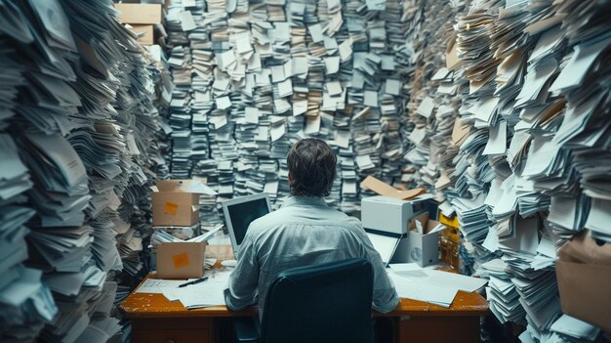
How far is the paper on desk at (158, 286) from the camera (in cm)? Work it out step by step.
Opposite edges: (135, 291), (187, 280)
Real size ≈ 24.6 cm
Size in the image = √((187 - 135)² + (291 - 280)²) = 53 px
Focal length ≈ 400 px
Distance = focal length · real size / size in the image = 400 · 24.6 / 53 = 185.7 cm
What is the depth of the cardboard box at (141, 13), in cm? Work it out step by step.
Opposite edges: (117, 13), (162, 14)
Real size ≈ 32.8 cm
Size in the image = √((162 - 117)² + (14 - 13)²) = 45 px
Distance = focal length · real size / size in the image = 400 · 32.8 / 45 = 291.6 cm
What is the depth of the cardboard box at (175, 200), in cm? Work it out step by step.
Opposite edges: (151, 203), (199, 203)
Real size ≈ 25.1 cm
Size in the image = 199 - 151 = 48 px
Distance = focal length · real size / size in the image = 400 · 25.1 / 48 = 209.2 cm
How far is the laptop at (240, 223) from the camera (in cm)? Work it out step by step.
Opposite edges: (223, 201), (236, 258)
Real size ≈ 30.0 cm
Size in the image = √((236 - 223)² + (258 - 201)²) = 58 px
Distance = focal length · real size / size in the image = 400 · 30.0 / 58 = 206.9 cm
